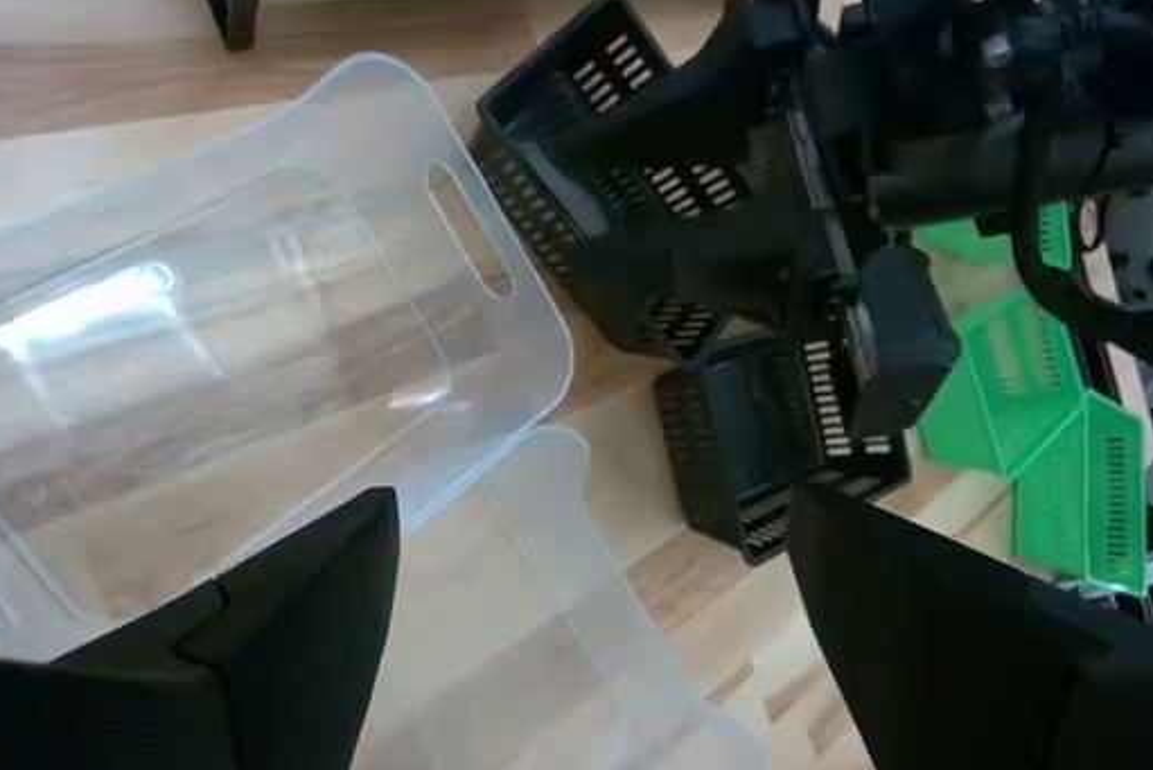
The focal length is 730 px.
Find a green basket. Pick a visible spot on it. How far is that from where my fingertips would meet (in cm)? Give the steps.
Where the fingertips would meet: at (594, 518), depth ≈ 11.0 cm
Green basket: at (1084, 482), depth ≈ 57.6 cm
Forward = object depth - fingertip depth = 57.6 - 11.0 = 46.6 cm
Right of the fingertips ≈ 43.5 cm
Down from the fingertips ≈ 5.4 cm
Straight-line distance = √(forward² + right² + down²) = √(46.6² + 43.5² + 5.4²) = 64.0 cm
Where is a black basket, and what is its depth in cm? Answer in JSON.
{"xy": [757, 407], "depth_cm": 45.3}
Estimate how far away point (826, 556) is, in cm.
9.3
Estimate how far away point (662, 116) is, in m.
0.260
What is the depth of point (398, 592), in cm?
31.9
